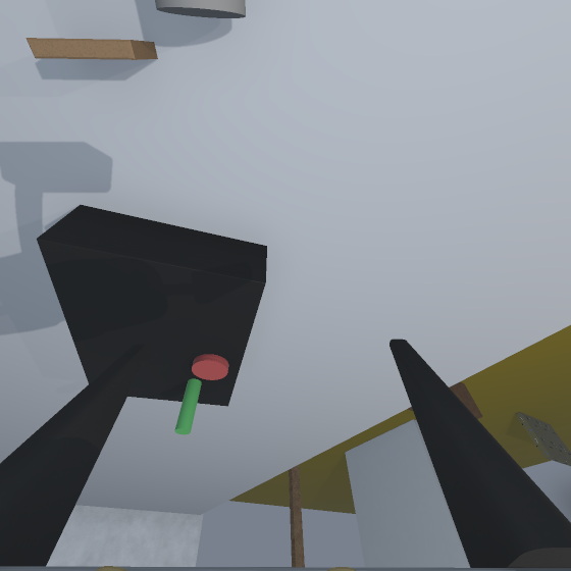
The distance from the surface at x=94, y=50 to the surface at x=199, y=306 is 6.6 inches.
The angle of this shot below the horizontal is 49°.
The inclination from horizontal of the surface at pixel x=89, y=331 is 0°.
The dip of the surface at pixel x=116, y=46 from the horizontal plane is 3°.
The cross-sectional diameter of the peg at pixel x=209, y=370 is 1.5 inches.
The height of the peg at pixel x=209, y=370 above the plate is 0.3 inches.
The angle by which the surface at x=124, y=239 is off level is 90°.
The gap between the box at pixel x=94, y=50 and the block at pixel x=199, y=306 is 4.0 inches.
